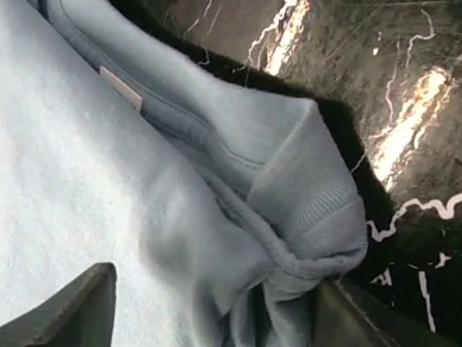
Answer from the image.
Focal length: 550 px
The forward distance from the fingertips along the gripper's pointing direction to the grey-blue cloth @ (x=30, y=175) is 56 mm.
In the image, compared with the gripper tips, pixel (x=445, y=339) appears lower.
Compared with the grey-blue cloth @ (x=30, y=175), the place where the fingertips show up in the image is lower.
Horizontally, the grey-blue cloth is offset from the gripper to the left.
